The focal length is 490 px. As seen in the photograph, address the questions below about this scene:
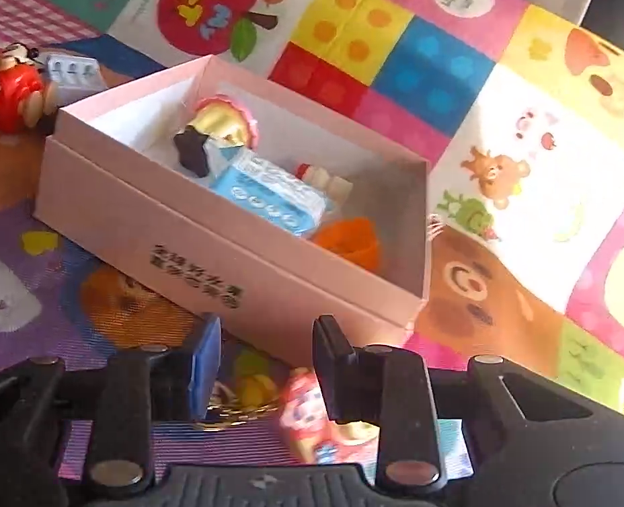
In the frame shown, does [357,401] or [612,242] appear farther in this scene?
[612,242]

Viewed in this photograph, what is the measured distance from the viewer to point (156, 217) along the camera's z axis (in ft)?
0.743

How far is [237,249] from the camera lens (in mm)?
227

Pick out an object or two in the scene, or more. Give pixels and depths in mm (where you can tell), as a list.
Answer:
- pink open box (191, 237): 229 mm
- blue-white packet (271, 193): 287 mm
- keyring (255, 411)

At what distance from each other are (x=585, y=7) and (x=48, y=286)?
0.781 m

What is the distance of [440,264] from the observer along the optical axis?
0.400 metres

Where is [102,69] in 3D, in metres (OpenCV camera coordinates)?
(-0.205, -0.179, 0.438)

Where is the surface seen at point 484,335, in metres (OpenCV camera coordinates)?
(0.125, 0.060, 0.345)

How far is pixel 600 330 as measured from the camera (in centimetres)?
48.0

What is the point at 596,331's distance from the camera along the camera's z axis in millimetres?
480

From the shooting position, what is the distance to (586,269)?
19.28 inches

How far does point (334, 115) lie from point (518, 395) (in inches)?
12.99

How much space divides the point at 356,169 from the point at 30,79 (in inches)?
9.88

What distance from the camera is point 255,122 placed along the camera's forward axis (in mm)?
391

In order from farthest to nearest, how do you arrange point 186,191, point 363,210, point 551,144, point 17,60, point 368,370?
point 551,144 → point 363,210 → point 17,60 → point 186,191 → point 368,370

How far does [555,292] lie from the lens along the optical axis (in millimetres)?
492

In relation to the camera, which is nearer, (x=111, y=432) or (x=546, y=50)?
(x=111, y=432)

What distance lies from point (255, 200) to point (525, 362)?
0.815 feet
